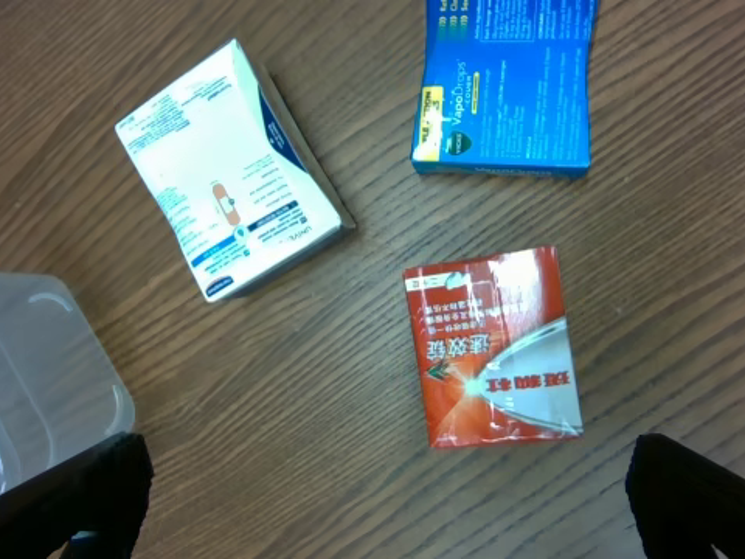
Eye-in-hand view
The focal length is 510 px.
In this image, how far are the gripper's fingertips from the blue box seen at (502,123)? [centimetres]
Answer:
18.1
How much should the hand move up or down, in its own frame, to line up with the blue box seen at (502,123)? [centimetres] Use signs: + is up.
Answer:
3.9
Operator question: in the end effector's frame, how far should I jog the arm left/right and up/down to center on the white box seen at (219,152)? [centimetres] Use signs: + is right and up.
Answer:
-8.3, 2.3
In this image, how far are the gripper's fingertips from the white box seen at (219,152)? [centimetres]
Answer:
20.3
